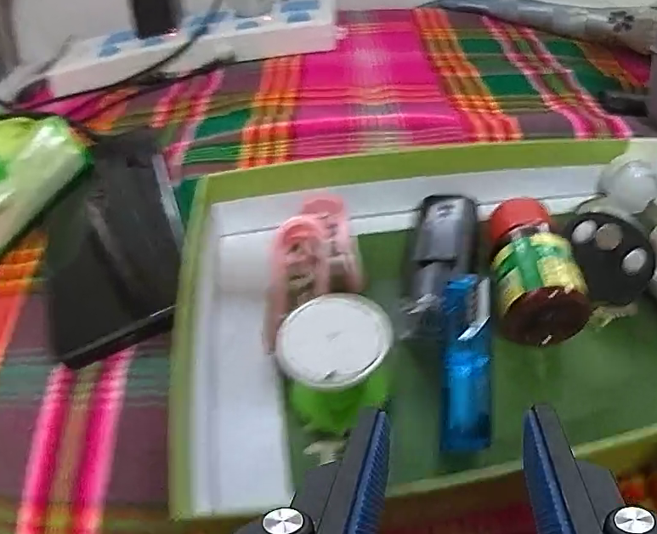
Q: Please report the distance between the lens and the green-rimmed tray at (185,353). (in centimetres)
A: 16.4
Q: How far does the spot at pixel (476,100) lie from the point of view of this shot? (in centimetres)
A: 32.5
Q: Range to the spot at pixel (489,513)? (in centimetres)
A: 14.4
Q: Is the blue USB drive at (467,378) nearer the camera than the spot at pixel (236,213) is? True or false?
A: True
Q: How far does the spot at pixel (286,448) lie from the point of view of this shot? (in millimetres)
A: 167
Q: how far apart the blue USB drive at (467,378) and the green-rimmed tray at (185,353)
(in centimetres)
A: 8.9
